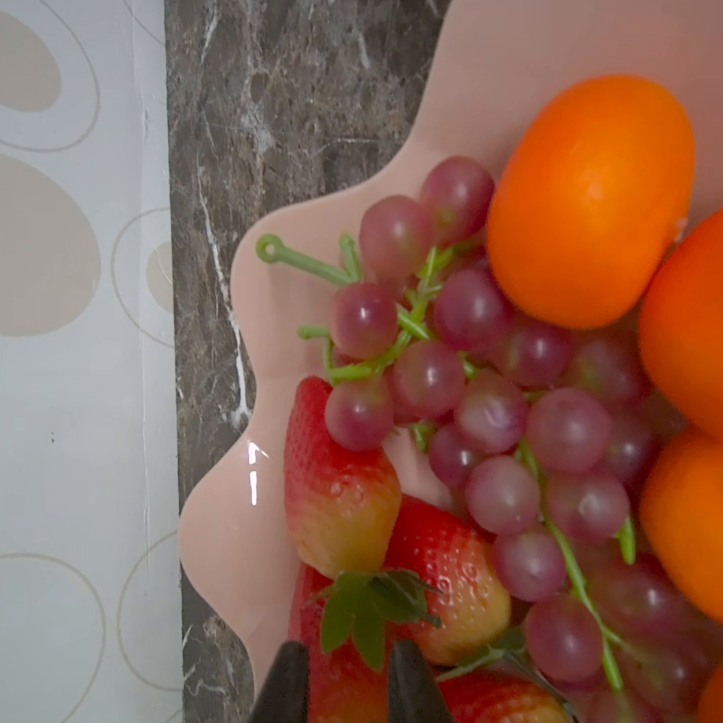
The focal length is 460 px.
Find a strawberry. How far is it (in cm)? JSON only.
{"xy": [342, 485], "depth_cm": 11.9}
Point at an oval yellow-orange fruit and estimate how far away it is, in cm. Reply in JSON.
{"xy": [593, 191], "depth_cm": 7.9}
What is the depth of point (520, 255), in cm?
8.8
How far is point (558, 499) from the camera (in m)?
0.107
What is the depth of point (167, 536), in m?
0.319
